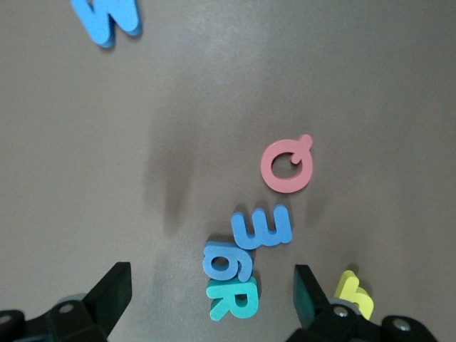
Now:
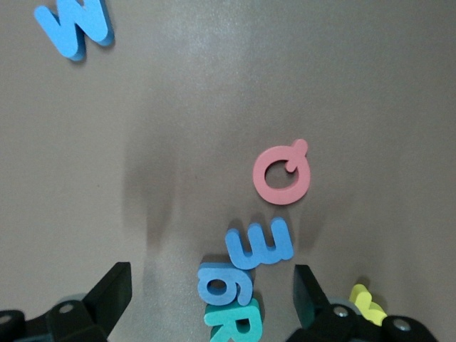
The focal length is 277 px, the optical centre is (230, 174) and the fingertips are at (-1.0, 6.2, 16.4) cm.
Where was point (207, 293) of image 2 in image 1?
[211, 268]
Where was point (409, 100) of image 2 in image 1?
[409, 106]
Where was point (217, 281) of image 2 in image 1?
[221, 258]
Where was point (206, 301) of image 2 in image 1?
[209, 275]
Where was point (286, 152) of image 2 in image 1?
[292, 145]
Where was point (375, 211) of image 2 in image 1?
[370, 204]
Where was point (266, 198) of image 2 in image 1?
[271, 186]
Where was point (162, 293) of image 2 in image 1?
[169, 266]
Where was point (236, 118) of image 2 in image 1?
[249, 111]
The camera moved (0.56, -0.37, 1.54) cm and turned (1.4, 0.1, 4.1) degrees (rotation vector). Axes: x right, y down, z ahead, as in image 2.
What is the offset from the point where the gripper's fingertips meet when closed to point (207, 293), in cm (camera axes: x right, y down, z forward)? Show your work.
In image 1: (211, 268)
Lens distortion: small
With the camera's turn undone = (211, 268) rotated by (-1.4, -0.1, -4.1) degrees = (217, 277)
Parallax in y = 277 − 293 = -16 px
Pixels from centre = 277 − 174 = 103 px
Depth = (focal length × move down − pixels from centre × move ahead) / parallax = (277 × (-0.37) − 103 × 1.54) / (-16) = (-102.49 − 158.62) / (-16) = -261.11 / (-16) = 16.3 cm
Right of the camera = (x − centre x) × depth / focal length = (207 − 230) × 16.3 / 277 = -1.4 cm
Down from the camera = (y − centre y) × depth / focal length = (293 − 174) × 16.3 / 277 = 7.0 cm
Offset = (right, down, depth) − fingertips = (-1.4, 7.0, 16.3) − (-1.0, 6.2, 16.4) = (-0.4, 0.8, -0.1) cm
Between the fingers? yes
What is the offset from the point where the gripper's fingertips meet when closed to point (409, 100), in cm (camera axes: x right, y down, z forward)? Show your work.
In image 1: (409, 106)
Lens distortion: small
With the camera's turn undone = (409, 106) rotated by (-1.4, -0.1, -4.1) degrees = (402, 101)
Parallax in x = 402 − 409 = -7 px, too small to triangulate
Depth by eye ≈ 15.2 cm
Right of the camera = (x − centre x) × depth / focal length = (409 − 230) × 15.2 / 277 = 9.8 cm
Down from the camera = (y − centre y) × depth / focal length = (100 − 174) × 15.2 / 277 = -4.1 cm
Offset = (right, down, depth) − fingertips = (9.8, -4.1, 15.2) − (-1.0, 6.2, 16.4) = (10.8, -10.3, -1.2) cm
Between the fingers? no
